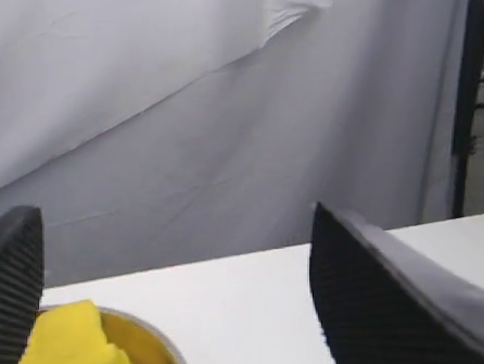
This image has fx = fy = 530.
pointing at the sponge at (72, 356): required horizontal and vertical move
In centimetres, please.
left: 7.6 centimeters, then down: 22.9 centimeters
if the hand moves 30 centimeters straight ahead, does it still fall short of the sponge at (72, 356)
nope
